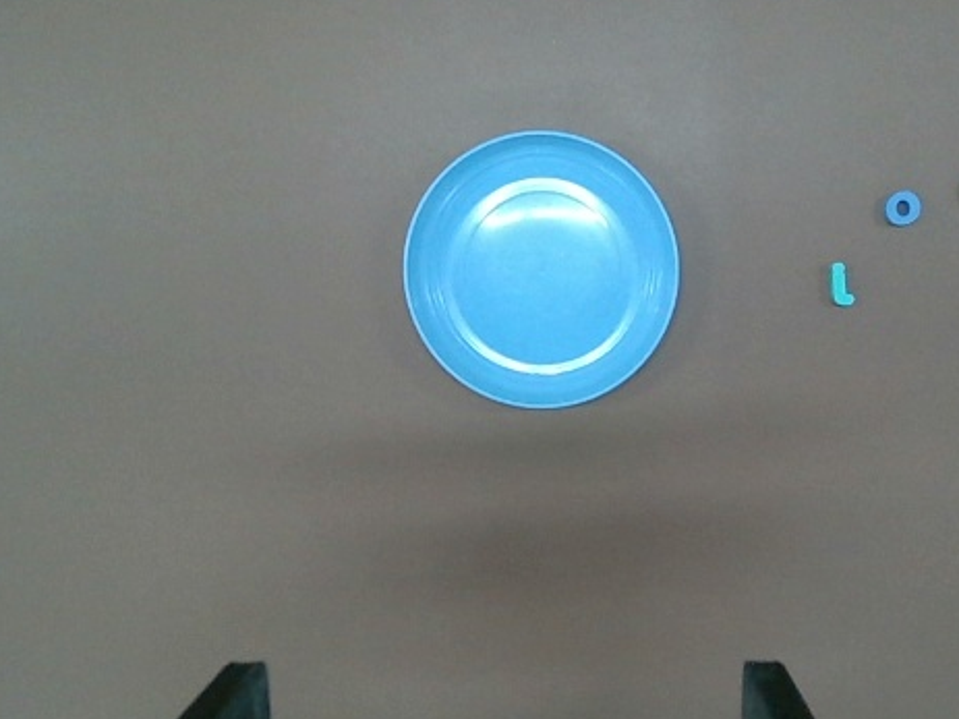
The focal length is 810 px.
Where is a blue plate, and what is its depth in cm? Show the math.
Location: (541, 243)
Edges: (541, 131), (541, 407)
Apparent size = 407 - 131 = 276 px
Physical size: about 19.8 cm
Distance = focal length * physical size / apparent size = 810 * 19.8 / 276 = 58.1 cm
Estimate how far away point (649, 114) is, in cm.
58.1
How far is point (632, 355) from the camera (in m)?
0.591
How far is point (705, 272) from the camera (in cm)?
59.7
